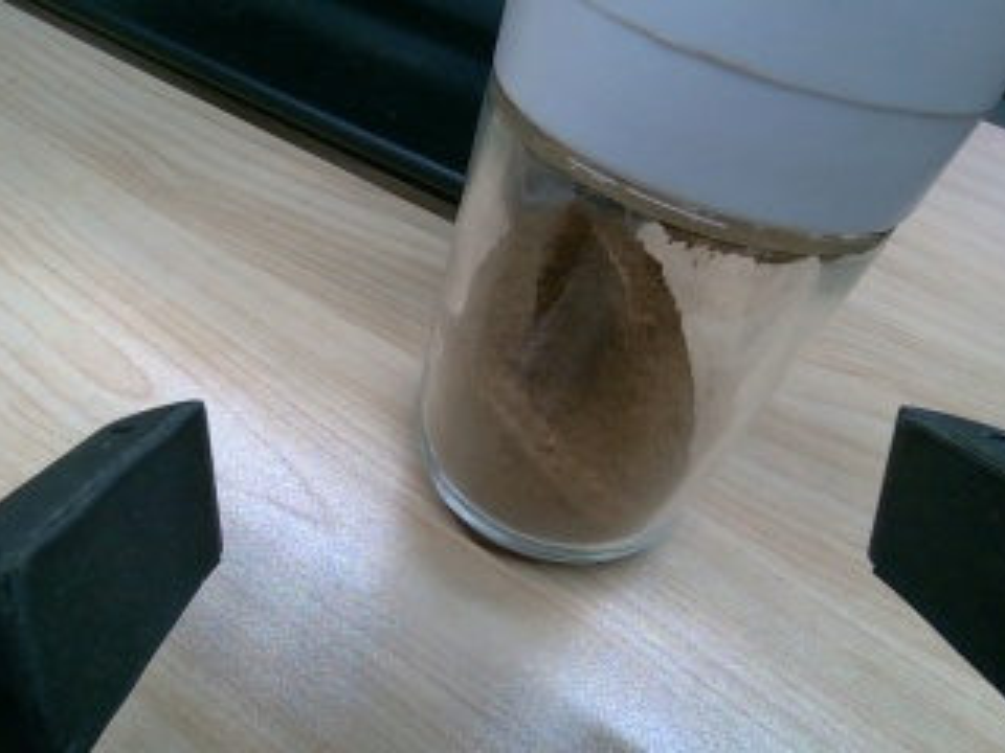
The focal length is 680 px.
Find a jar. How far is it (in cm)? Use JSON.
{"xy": [670, 233], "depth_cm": 7.8}
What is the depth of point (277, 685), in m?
0.109
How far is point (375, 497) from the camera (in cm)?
13.8
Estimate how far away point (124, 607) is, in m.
0.069
